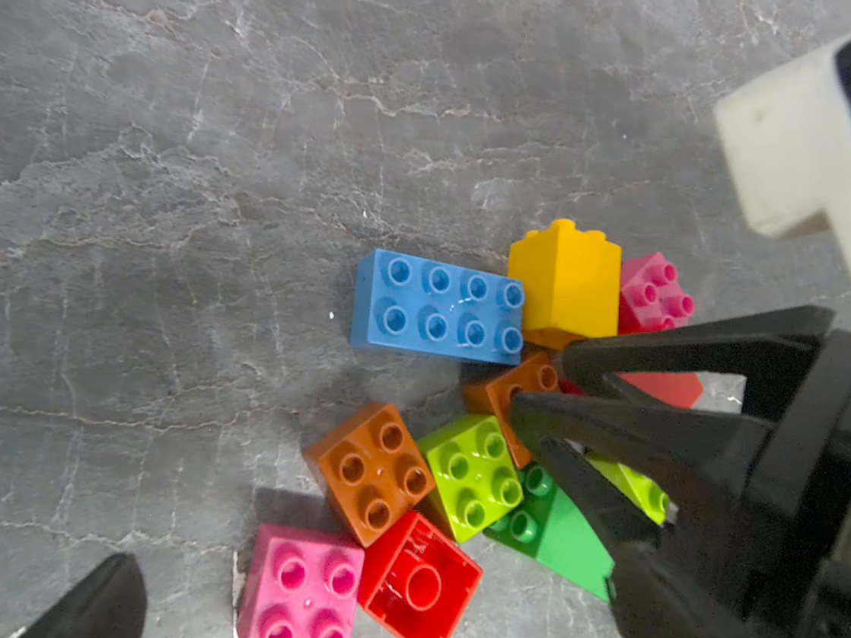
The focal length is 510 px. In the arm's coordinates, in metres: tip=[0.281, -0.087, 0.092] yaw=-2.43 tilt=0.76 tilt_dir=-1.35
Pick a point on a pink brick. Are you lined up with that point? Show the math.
Pink brick: at (298, 609)
Going straight down, the gripper lands at: (268, 497)
Error right in the image ≈ 0.005 m
Error up in the image ≈ -0.027 m
Image right, in the arm's axes = (cos(yaw), sin(yaw)) = (cos(-2.43), sin(-2.43)) = (-0.757, -0.653)
Image up, in the arm's axes = (-sin(yaw), cos(yaw)) = (0.653, -0.757)
Move = error right × image right + error up × image up = 0.005 × (-0.757, -0.653) + (-0.027) × (0.653, -0.757) = (-0.021, 0.017) m
Target = tip + move = (0.281, -0.087) + (-0.021, 0.017) = (0.260, -0.070) m
Length of the move = √((-0.021)² + 0.017²) = 0.027 m
Lined up (within 0.02 m)? 0.027 ≥ 0.02, so no
